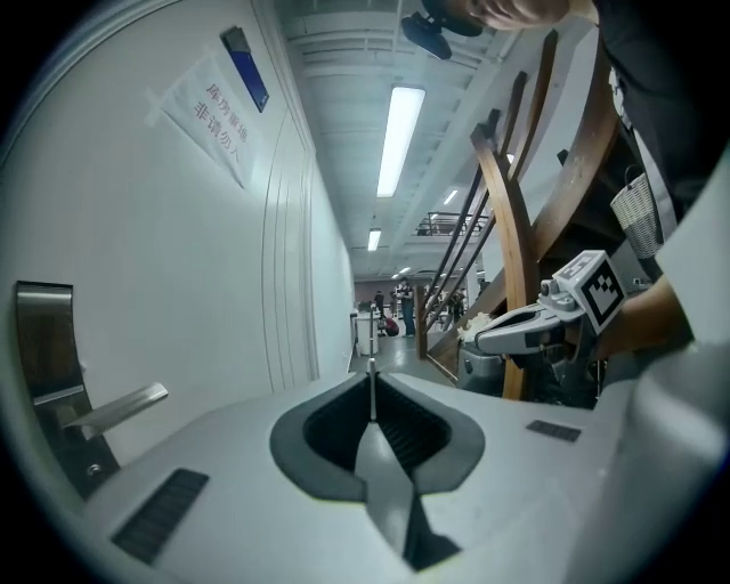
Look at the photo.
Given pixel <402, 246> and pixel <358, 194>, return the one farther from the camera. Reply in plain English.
Given pixel <402, 246> and pixel <358, 194>, the farther one from the lens is pixel <402, 246>.
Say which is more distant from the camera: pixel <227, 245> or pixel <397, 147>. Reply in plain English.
Depth comparison of pixel <227, 245> and pixel <397, 147>: the farther is pixel <397, 147>.
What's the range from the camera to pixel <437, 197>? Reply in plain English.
Pixel <437, 197> lies at roughly 2.14 m from the camera.
